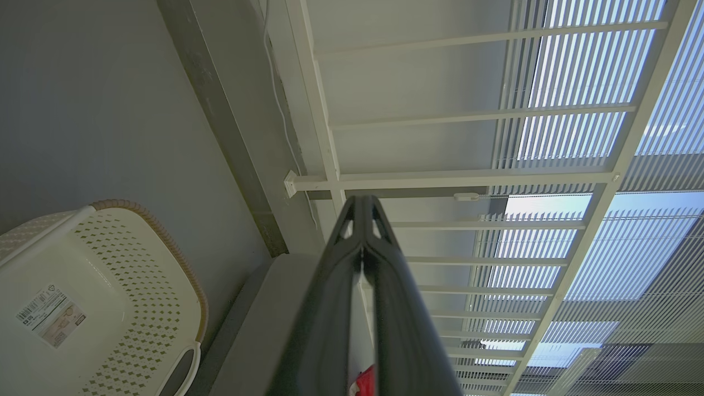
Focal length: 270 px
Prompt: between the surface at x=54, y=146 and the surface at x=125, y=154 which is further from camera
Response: the surface at x=125, y=154

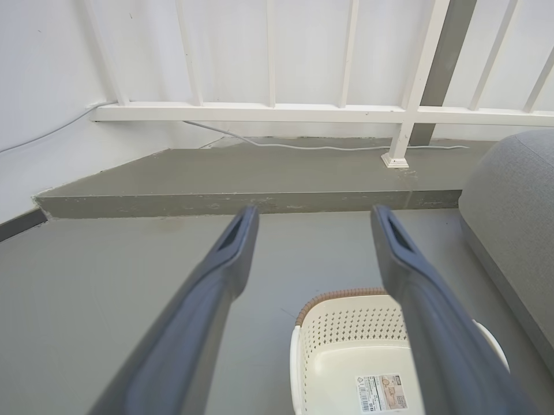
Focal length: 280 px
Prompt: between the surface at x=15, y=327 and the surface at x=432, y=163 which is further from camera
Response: the surface at x=432, y=163

